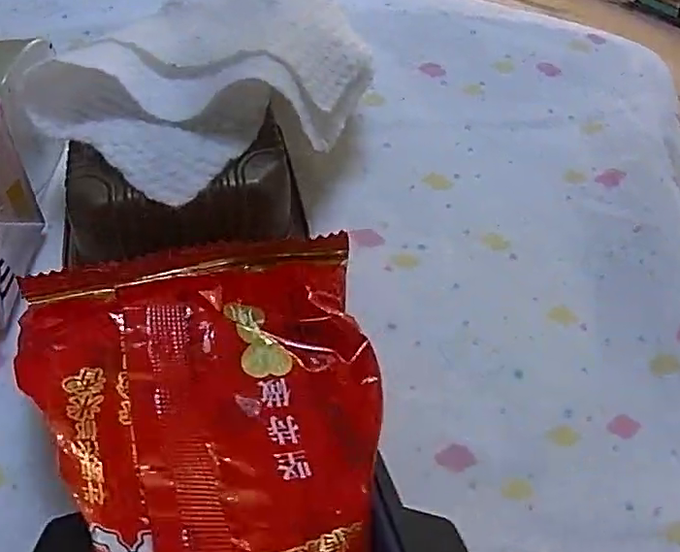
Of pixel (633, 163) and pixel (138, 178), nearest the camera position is pixel (138, 178).
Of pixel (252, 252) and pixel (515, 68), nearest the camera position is pixel (252, 252).
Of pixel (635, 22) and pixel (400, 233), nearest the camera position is pixel (400, 233).
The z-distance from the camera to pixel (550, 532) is 123 mm.
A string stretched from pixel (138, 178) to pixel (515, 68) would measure 156 mm.
